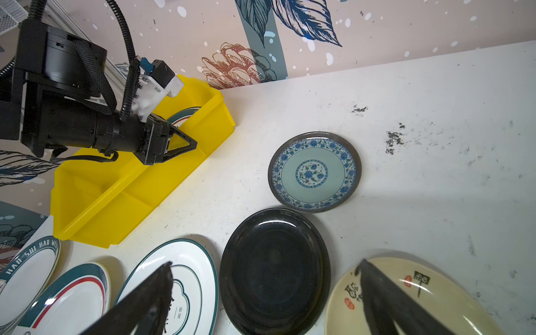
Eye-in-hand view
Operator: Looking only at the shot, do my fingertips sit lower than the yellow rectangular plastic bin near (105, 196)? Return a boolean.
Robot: True.
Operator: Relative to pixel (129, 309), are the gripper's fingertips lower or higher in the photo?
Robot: The gripper's fingertips are higher in the photo.
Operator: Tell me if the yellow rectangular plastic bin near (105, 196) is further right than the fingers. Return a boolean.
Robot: False
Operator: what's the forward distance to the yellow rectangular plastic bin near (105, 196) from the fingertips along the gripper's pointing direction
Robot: Close to 7.7in.
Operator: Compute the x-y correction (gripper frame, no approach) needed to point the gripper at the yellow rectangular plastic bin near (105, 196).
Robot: Move 10.8in to the left and 3.8in down.
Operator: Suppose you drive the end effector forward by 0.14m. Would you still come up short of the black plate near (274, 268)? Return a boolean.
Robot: False
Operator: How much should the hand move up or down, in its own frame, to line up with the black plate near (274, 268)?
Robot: Go 5.8in down.
